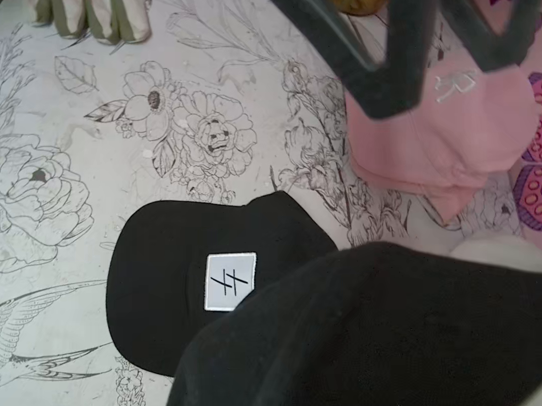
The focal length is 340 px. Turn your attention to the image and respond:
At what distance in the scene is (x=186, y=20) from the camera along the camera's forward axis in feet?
1.47

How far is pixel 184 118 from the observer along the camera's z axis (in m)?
0.40

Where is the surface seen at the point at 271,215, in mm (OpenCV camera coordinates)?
(-3, 12, 331)

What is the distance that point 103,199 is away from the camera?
333 mm

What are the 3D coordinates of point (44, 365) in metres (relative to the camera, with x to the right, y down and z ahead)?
(-0.205, 0.138, 0.264)

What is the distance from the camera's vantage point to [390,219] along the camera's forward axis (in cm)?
47.2

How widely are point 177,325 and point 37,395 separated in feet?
0.45

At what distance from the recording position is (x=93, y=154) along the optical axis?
13.55 inches

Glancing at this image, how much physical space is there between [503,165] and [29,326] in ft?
1.68

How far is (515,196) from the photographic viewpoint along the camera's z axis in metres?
0.60

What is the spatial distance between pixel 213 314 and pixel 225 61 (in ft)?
1.00

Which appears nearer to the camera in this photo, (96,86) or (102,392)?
(102,392)

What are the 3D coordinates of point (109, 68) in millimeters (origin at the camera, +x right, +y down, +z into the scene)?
(-191, -147, 384)

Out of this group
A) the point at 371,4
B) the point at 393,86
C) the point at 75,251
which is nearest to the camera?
the point at 393,86

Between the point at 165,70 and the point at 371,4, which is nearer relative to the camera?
the point at 165,70

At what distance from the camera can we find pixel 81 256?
1.006 feet

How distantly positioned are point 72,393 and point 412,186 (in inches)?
17.61

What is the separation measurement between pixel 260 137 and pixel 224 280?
0.640 feet

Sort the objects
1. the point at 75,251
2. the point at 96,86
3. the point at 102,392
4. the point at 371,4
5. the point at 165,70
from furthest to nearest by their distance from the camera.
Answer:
the point at 371,4, the point at 165,70, the point at 96,86, the point at 75,251, the point at 102,392

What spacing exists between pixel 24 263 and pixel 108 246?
80 mm

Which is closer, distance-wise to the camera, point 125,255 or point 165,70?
point 125,255

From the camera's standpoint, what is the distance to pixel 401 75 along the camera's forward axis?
107 millimetres

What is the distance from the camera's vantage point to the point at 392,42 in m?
0.10
